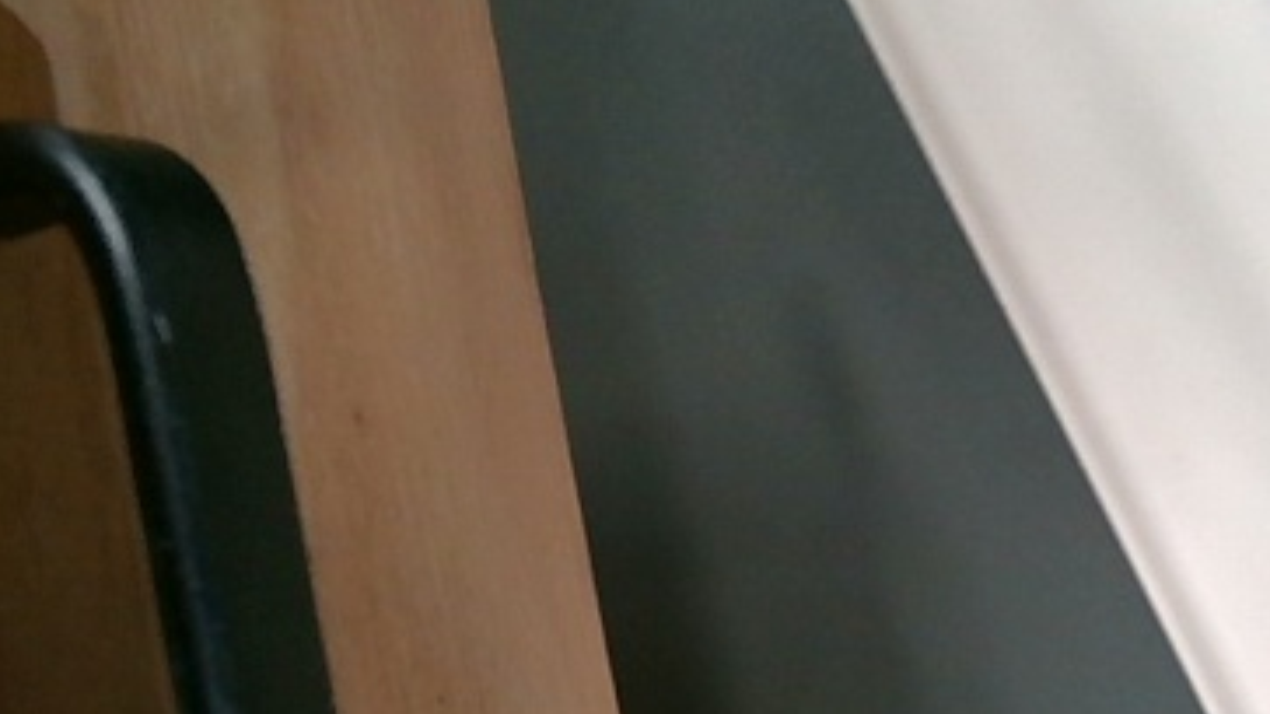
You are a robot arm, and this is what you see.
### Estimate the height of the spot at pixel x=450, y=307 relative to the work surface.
roughly 0.175 m

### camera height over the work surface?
roughly 0.343 m

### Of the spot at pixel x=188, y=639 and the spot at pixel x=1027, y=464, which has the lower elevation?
the spot at pixel x=1027, y=464

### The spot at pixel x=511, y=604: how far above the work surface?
roughly 0.175 m

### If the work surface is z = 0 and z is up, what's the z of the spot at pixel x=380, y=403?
roughly 0.194 m

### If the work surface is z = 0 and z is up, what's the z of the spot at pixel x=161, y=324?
roughly 0.261 m

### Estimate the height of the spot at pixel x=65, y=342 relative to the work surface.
roughly 0.244 m

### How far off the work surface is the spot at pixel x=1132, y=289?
roughly 0.000 m

